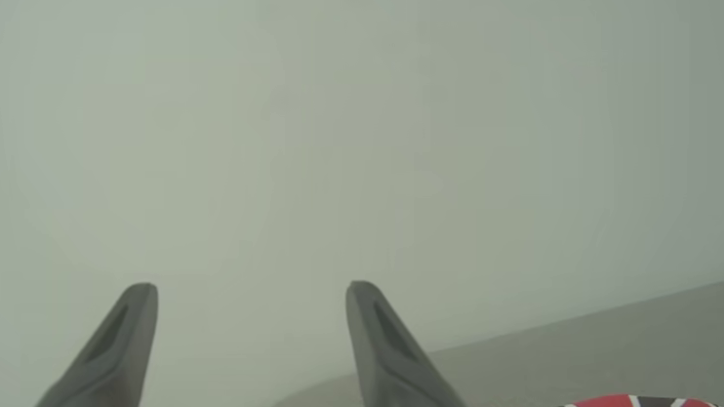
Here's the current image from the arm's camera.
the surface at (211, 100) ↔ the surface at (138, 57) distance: 8.6 cm
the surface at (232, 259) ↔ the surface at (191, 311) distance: 8.3 cm
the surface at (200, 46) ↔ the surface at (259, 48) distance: 6.2 cm
